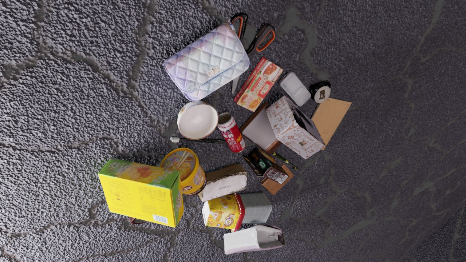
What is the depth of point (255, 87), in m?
0.957
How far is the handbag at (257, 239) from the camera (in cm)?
128.2
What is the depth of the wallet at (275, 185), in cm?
126.2
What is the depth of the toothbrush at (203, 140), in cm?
100.2
